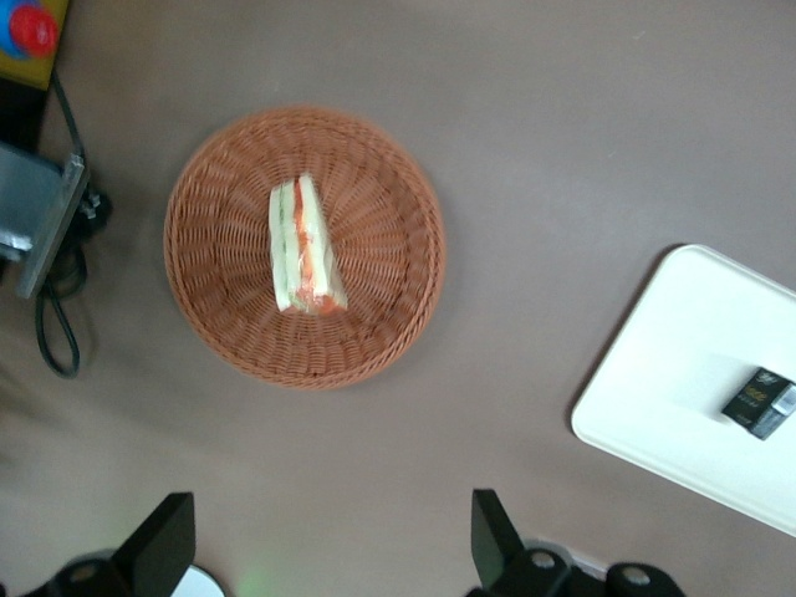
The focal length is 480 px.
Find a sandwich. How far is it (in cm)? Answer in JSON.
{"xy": [302, 249], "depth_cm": 45.1}
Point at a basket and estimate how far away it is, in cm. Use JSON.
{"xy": [372, 310], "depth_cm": 55.3}
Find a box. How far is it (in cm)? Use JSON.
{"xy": [761, 401], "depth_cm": 55.0}
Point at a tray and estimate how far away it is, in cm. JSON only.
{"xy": [671, 384], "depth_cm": 58.2}
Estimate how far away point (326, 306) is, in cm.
46.5
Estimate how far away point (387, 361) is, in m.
0.52
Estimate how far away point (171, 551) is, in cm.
12.6
